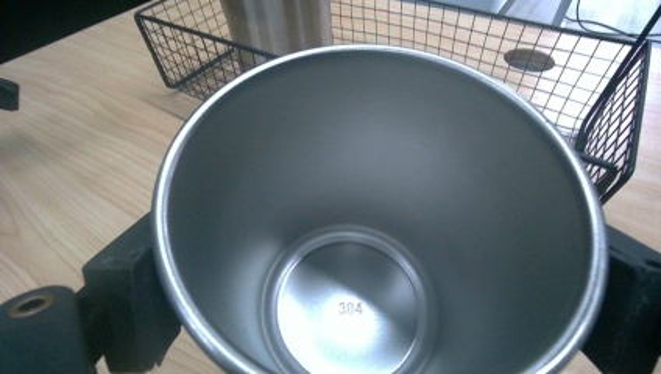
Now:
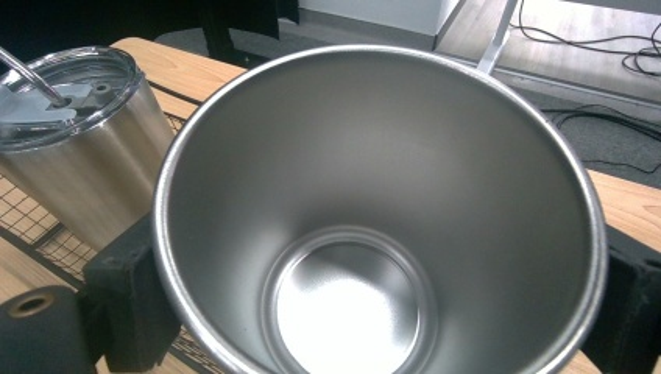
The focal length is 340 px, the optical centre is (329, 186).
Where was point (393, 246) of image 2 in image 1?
moved
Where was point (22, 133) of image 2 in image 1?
out of view
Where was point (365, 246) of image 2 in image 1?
moved
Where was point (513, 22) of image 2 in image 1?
[570, 16]
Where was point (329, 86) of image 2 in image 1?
moved
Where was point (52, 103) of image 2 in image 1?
out of view
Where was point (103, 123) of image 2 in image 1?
out of view
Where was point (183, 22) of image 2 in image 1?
out of view
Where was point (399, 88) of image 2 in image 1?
moved
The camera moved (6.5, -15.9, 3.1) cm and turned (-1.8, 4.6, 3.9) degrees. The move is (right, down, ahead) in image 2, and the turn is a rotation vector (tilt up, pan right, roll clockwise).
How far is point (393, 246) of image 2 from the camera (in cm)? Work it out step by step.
Match in image 1: it moved, so can't triangulate
Depth by eye: about 12.3 cm
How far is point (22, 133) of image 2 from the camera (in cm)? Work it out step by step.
Match in image 1: out of view, so can't triangulate
Depth by eye: about 16.7 cm
